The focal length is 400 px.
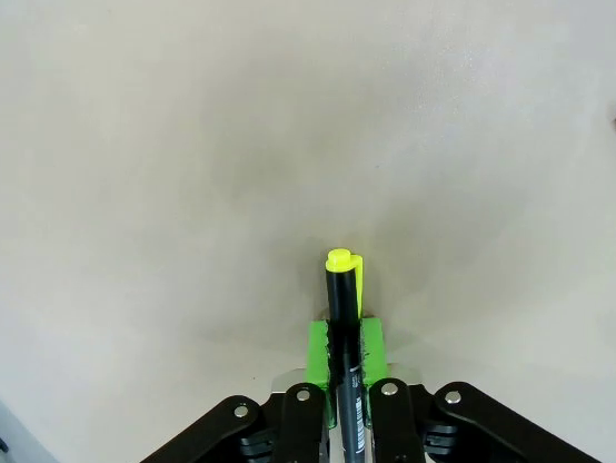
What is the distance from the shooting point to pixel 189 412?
18.5 centimetres

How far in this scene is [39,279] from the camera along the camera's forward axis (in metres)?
0.17

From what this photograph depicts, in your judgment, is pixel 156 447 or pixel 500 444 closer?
pixel 500 444

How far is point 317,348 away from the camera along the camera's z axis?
0.427ft

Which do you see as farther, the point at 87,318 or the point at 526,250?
the point at 87,318

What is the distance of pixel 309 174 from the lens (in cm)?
14.4

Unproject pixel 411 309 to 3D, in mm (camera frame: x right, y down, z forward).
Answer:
(41, 31, 155)

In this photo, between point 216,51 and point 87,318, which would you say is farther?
point 87,318

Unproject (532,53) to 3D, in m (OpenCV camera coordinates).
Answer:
(0.081, -0.064, 0.121)

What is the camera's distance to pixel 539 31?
118 millimetres

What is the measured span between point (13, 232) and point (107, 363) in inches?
3.27

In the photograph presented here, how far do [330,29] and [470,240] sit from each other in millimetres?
93

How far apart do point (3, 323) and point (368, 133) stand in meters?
0.23

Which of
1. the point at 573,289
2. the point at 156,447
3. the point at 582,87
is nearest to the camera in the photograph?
the point at 582,87

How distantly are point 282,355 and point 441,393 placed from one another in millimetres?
84

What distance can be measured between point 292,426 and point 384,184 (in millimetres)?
88

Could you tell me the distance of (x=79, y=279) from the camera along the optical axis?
170mm

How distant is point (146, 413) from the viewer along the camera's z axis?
0.625 feet

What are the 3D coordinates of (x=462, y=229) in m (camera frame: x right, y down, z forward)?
(0.058, 0.000, 0.143)

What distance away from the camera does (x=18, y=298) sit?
0.591ft

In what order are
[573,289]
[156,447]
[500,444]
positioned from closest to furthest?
[500,444] → [573,289] → [156,447]

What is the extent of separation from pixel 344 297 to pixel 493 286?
0.06 meters

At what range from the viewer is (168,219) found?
0.509 ft
